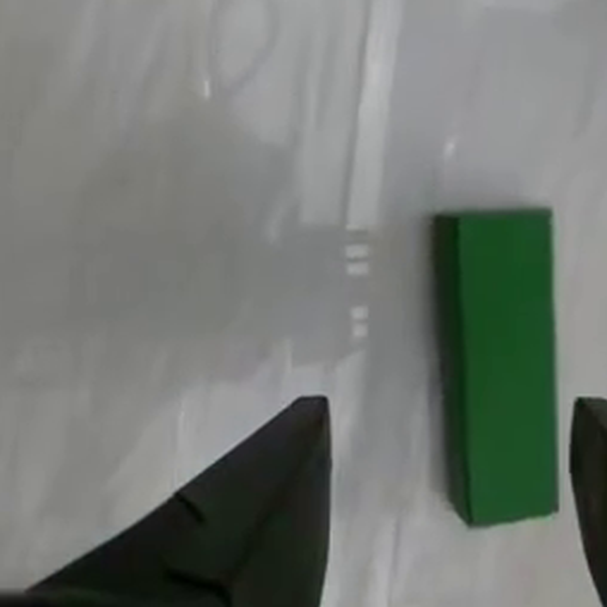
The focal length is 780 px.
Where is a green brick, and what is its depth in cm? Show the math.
Location: (493, 247)
Edge pixels: (491, 211), (500, 521)
Size in the image = √((500 − 491)² + (521 − 211)²) = 310 px
Actual size ≈ 7.6 cm
Depth = focal length × actual size ÷ size in the image = 780 × 7.6 ÷ 310 = 19.1 cm
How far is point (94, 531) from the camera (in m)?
0.185
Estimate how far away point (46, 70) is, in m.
0.167
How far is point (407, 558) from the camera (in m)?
0.206
